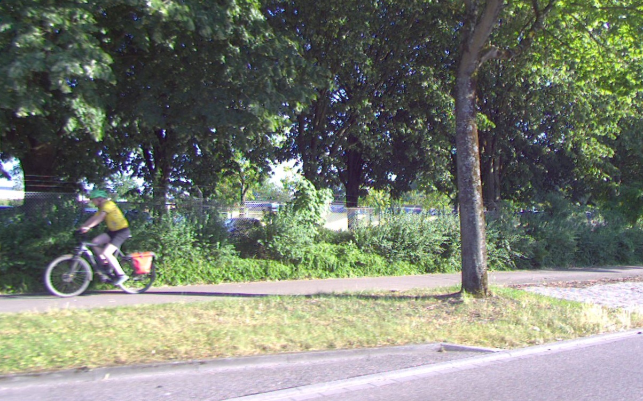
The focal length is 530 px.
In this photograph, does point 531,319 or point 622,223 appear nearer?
point 531,319

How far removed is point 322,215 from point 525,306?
7357mm

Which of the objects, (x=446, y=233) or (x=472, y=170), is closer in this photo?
(x=472, y=170)

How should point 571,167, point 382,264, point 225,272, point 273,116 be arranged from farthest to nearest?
point 571,167, point 382,264, point 225,272, point 273,116

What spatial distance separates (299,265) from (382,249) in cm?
297

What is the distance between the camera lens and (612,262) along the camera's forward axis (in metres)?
19.5

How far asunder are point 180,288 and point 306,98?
4213mm

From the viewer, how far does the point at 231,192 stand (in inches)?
2132

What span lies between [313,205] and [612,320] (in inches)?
332

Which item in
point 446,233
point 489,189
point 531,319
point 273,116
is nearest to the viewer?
point 531,319

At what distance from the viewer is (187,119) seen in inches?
405

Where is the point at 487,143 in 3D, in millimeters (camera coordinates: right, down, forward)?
(7242, -2387, 22953)

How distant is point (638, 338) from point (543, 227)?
11813 mm

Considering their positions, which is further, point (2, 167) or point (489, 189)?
point (489, 189)

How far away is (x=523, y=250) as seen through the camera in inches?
692

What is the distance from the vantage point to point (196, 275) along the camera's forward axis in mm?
11878

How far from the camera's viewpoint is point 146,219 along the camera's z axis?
9951 mm

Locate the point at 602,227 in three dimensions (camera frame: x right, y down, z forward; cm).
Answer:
(1104, 103, 2062)

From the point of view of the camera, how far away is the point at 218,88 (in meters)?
9.98

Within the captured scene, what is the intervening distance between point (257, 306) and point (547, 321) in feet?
15.2

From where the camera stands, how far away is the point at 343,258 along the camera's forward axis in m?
14.0

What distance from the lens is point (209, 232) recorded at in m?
12.5

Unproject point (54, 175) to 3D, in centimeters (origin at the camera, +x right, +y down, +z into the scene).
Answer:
(-883, -79, 1747)
